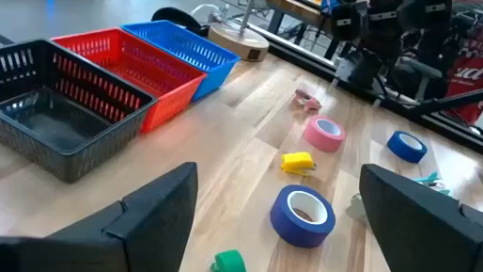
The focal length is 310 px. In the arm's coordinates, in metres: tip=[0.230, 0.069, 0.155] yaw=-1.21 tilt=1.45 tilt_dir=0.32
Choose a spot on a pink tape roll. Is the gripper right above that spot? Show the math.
Pink tape roll: pixel (324, 133)
Going straight down, the gripper lands: below the picture
Gap right in the picture ~ 0.139 m
Gap up in the picture ~ 0.315 m
Picture right, in the arm's axes = (cos(yaw), sin(yaw)) = (cos(-1.21), sin(-1.21)) = (0.353, -0.936)
Picture up, in the arm's axes = (-sin(yaw), cos(yaw)) = (0.936, 0.353)
Move = gap right * picture right + gap up * picture up = 0.139 * (0.353, -0.936) + 0.315 * (0.936, 0.353) = (0.344, -0.019) m
Target = tip + move = (0.230, 0.069) + (0.344, -0.019) = (0.574, 0.050) m
Distance to move = sqrt(0.344**2 + (-0.019)**2) = 0.345 m
Lined up (within 0.02 m)? 0.345 >= 0.02, so no
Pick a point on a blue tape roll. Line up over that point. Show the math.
Blue tape roll: pixel (302, 232)
Going straight down, the gripper lands: below the picture
Gap right in the picture ~ 0.083 m
Gap up in the picture ~ 0.121 m
Picture right, in the arm's axes = (cos(yaw), sin(yaw)) = (cos(-1.21), sin(-1.21)) = (0.353, -0.936)
Picture up, in the arm's axes = (-sin(yaw), cos(yaw)) = (0.936, 0.353)
Move = gap right * picture right + gap up * picture up = 0.083 * (0.353, -0.936) + 0.121 * (0.936, 0.353) = (0.143, -0.035) m
Target = tip + move = (0.230, 0.069) + (0.143, -0.035) = (0.373, 0.034) m
Distance to move = sqrt(0.143**2 + (-0.035)**2) = 0.147 m
Lined up before the move (within 0.02 m)? 0.147 >= 0.02, so no
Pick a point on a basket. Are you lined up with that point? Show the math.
Basket: pixel (37, 97)
Going straight down, the gripper lands: below the picture
Gap right in the picture ~ -0.221 m
Gap up in the picture ~ 0.229 m
Picture right, in the arm's axes = (cos(yaw), sin(yaw)) = (cos(-1.21), sin(-1.21)) = (0.353, -0.936)
Picture up, in the arm's axes = (-sin(yaw), cos(yaw)) = (0.936, 0.353)
Move = gap right * picture right + gap up * picture up = -0.221 * (0.353, -0.936) + 0.229 * (0.936, 0.353) = (0.136, 0.288) m
Target = tip + move = (0.230, 0.069) + (0.136, 0.288) = (0.366, 0.357) m
Distance to move = sqrt(0.136**2 + 0.288**2) = 0.318 m
Lined up (within 0.02 m)? 0.318 >= 0.02, so no
